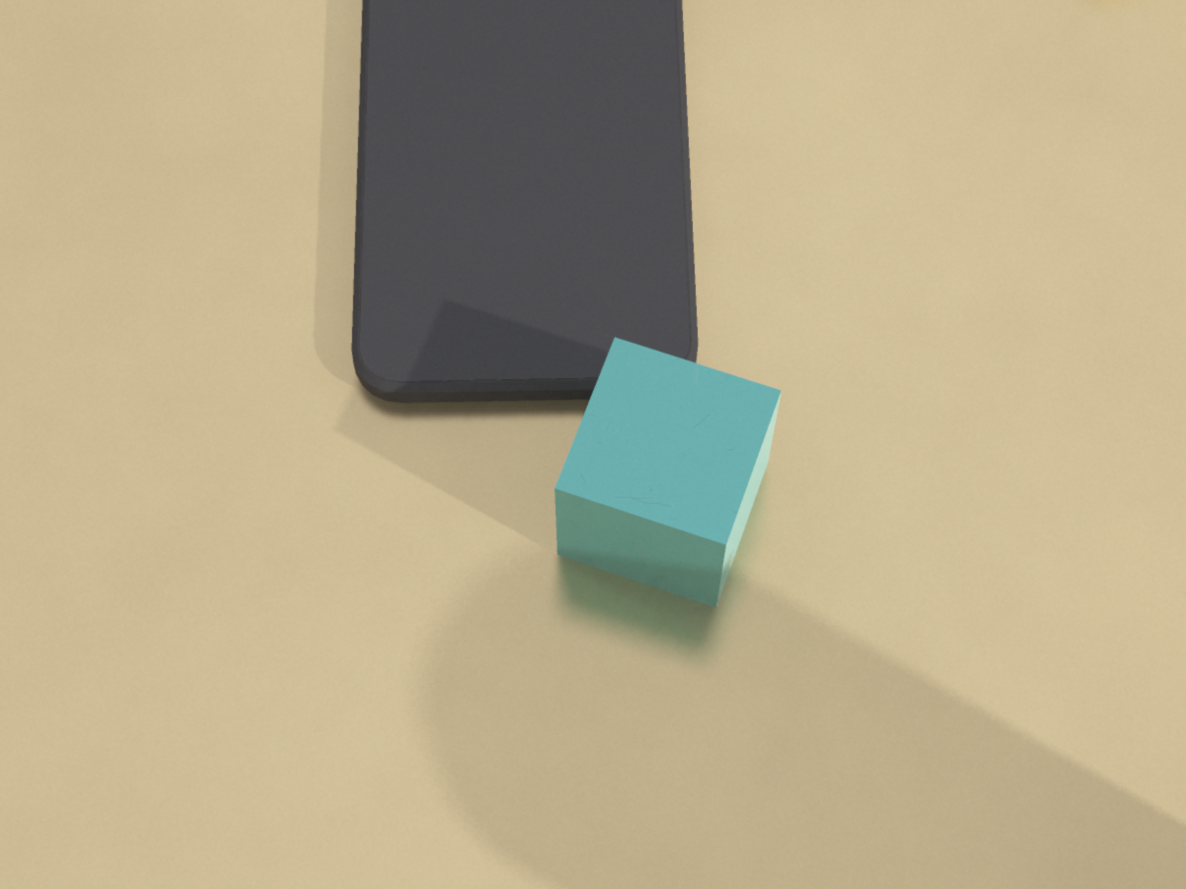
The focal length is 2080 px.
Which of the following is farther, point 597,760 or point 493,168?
point 493,168

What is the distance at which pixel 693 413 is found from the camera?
0.420 meters

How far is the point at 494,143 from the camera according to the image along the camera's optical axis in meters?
0.480

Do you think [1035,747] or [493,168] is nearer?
[1035,747]

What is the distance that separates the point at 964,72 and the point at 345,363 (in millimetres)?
164

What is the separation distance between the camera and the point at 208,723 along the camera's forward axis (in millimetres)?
431

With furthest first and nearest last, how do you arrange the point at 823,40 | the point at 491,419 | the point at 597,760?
the point at 823,40, the point at 491,419, the point at 597,760

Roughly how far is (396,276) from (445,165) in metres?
0.031

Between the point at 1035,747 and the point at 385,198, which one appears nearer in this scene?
the point at 1035,747

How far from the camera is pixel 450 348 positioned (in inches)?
18.02

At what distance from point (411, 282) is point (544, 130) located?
5.0cm

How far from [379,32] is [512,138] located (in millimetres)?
44

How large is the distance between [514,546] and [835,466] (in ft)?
0.238

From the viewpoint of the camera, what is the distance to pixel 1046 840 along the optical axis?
421 millimetres

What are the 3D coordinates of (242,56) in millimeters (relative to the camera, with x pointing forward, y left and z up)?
(500, 84, 93)

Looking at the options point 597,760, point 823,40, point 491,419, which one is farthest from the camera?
point 823,40

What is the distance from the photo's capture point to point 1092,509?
45.1 cm

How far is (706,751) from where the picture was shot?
42.8 centimetres

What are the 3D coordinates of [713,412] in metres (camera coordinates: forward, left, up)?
(0.421, -0.024, 0.007)

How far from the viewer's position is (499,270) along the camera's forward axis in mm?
466

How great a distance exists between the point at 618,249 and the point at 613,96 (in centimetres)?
4.1

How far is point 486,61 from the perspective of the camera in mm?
489

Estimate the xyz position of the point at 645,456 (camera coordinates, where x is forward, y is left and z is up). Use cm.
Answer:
(41.6, -1.1, -0.2)
